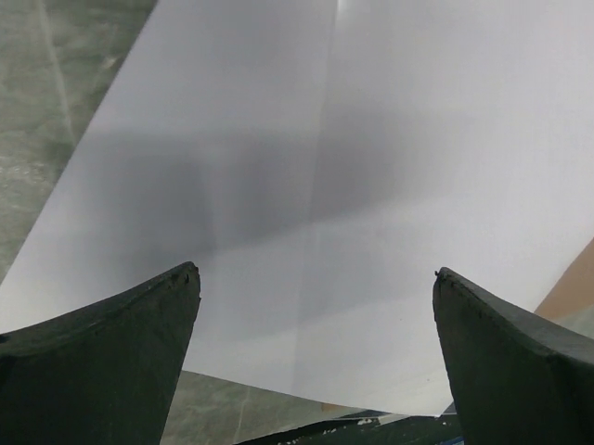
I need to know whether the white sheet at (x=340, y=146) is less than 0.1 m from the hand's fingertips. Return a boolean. True
